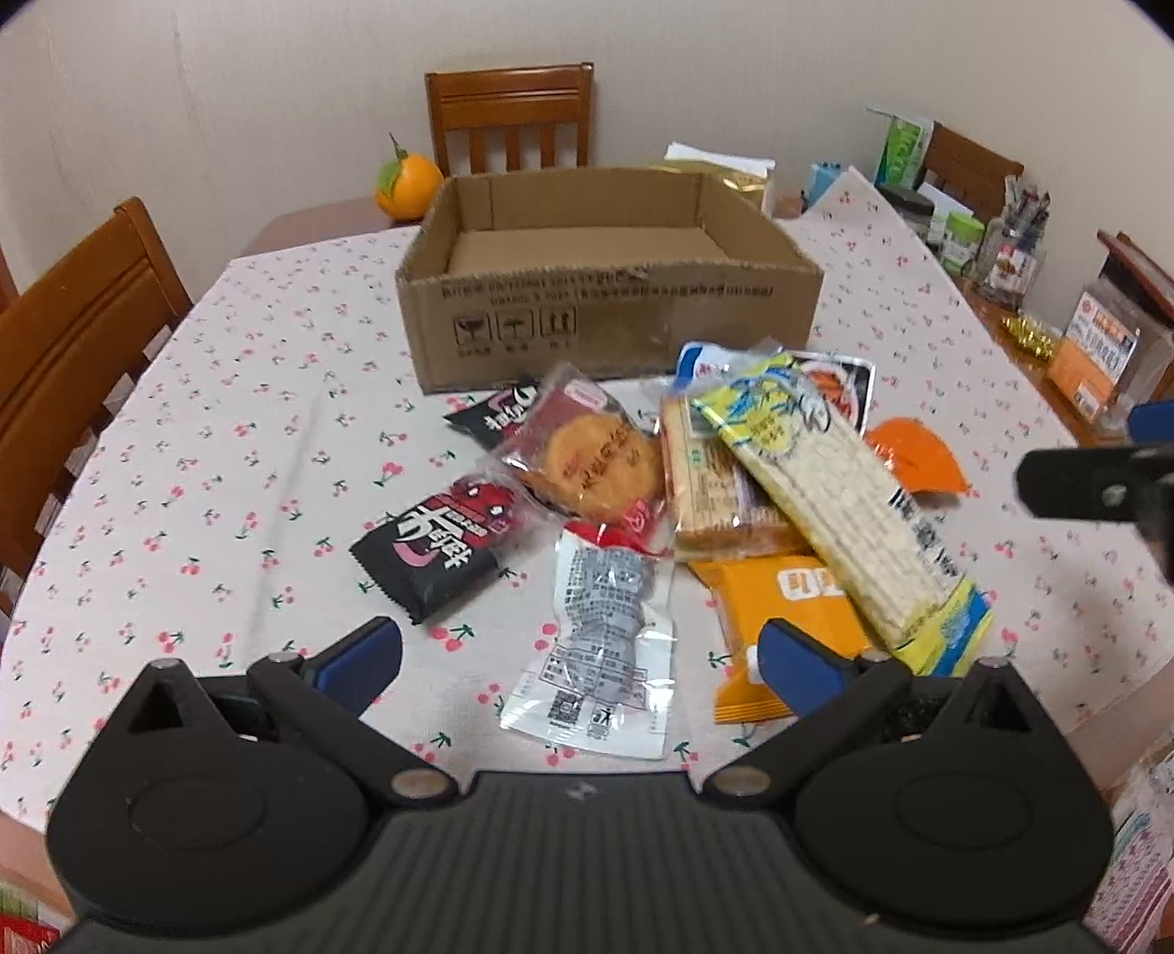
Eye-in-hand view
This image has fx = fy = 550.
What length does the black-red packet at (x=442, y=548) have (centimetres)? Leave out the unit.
8.0
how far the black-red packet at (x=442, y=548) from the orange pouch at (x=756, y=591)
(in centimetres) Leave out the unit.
13.2
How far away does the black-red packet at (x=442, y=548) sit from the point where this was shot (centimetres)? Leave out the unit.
23.0
